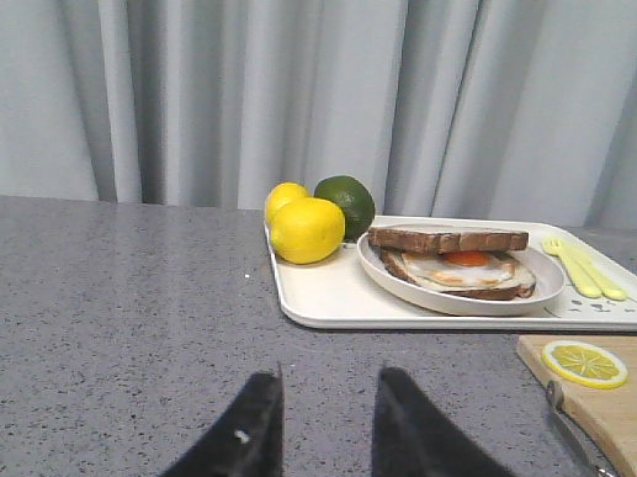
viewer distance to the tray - 0.54 meters
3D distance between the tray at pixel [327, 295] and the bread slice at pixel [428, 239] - 0.10 meters
